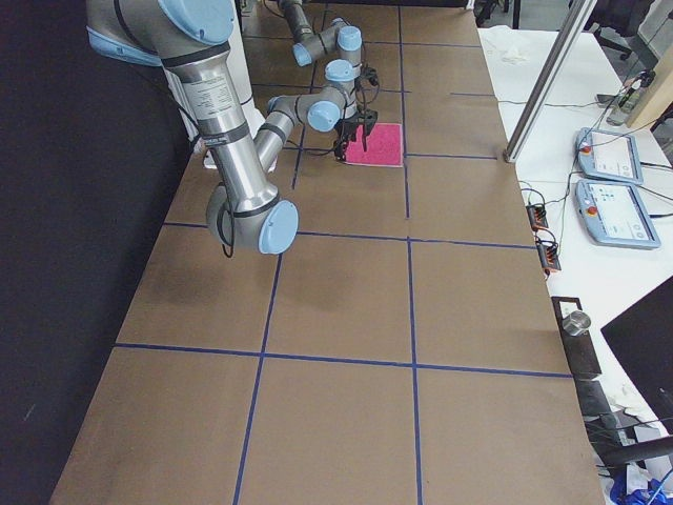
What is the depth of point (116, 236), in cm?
115.4
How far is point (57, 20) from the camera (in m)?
0.83
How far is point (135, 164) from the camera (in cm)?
122.9
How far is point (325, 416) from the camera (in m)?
0.94
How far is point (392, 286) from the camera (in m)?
1.14
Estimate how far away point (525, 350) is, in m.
1.03
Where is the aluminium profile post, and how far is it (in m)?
(565, 47), 1.079 m
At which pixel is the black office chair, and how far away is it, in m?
(623, 18), 2.978 m
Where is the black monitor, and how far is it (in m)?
(640, 337), 0.885 m
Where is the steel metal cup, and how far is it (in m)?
(576, 322), 1.093 m
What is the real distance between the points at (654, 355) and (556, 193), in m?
0.80
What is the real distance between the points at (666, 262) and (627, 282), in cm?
17.9
